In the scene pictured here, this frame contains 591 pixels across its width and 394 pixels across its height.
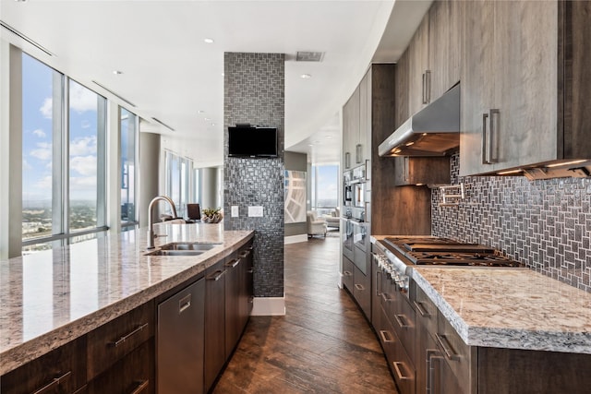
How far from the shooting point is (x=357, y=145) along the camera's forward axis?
3.72 meters

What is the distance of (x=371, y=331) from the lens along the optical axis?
3174 mm

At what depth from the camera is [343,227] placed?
463cm

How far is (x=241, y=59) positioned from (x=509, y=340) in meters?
3.56

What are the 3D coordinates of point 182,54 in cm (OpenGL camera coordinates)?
(-129, 162, -383)

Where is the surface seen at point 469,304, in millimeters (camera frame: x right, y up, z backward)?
(575, -354, -1109)

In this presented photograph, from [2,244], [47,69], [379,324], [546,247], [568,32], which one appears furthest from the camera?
[47,69]

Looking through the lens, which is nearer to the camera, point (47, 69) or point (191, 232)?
point (191, 232)

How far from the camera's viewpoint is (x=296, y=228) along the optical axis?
10.1m

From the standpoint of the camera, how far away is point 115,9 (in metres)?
2.87

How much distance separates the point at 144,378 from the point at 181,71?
3.99 meters

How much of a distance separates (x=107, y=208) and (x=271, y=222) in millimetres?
4050

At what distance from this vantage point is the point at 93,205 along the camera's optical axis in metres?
5.88

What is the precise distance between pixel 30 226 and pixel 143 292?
4.06 metres

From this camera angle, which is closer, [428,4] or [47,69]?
[428,4]

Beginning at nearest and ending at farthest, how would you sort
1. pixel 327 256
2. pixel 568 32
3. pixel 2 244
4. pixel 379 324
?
pixel 568 32 < pixel 379 324 < pixel 2 244 < pixel 327 256

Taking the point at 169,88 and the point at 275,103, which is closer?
the point at 275,103

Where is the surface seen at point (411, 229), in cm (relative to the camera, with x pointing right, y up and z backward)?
(108, -30, -314)

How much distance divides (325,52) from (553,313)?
3318 millimetres

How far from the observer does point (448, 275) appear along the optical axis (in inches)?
59.3

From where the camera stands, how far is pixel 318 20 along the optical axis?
3.00 m

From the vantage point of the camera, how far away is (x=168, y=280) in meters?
1.43

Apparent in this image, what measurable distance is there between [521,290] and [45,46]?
4.80 m
